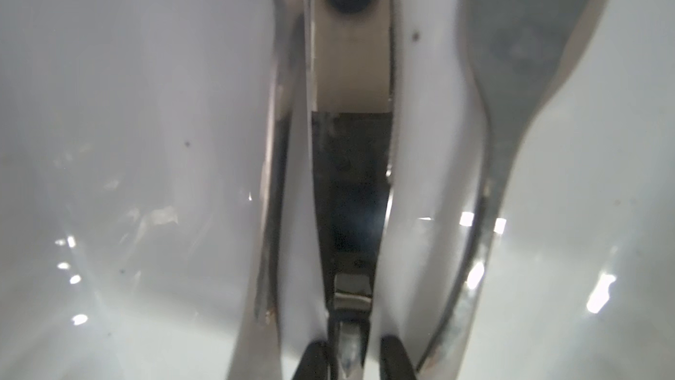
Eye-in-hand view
- Which direction, right or left, in the image should the spoon @ (263, 251) be carried to place it onto the fork @ (526, 20)?
- right
- Suppose a caption reads 'the fork @ (526, 20) appears on the right side of the spoon @ (263, 251)'. Is the caption correct?
- yes
